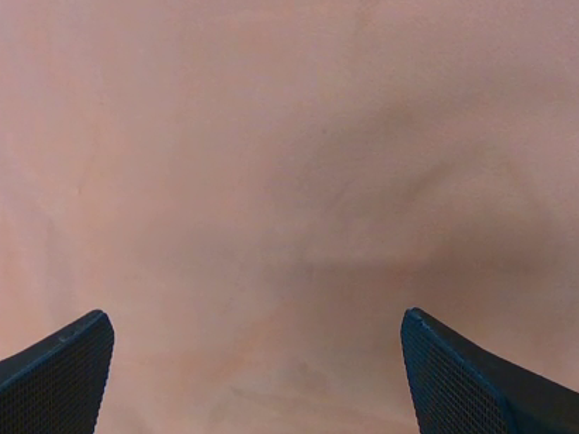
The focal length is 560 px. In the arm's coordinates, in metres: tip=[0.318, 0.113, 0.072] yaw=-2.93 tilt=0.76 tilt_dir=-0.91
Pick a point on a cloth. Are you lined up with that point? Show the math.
Cloth: pixel (254, 133)
Spot straight below the gripper: (320, 271)
Gap right in the picture ≈ -0.025 m
Gap up in the picture ≈ 0.050 m
Picture right, in the arm's axes = (cos(yaw), sin(yaw)) = (cos(-2.93), sin(-2.93)) = (-0.978, -0.210)
Picture up, in the arm's axes = (-sin(yaw), cos(yaw)) = (0.210, -0.978)
Move = gap right · picture right + gap up · picture up = -0.025 · (-0.978, -0.210) + 0.050 · (0.210, -0.978) = (0.035, -0.044) m
Target = tip + move = (0.318, 0.113) + (0.035, -0.044) = (0.353, 0.069) m
Distance to move = √(0.035² + (-0.044)²) = 0.056 m
Lined up (within 0.02 m)? 0.056 ≥ 0.02, so no
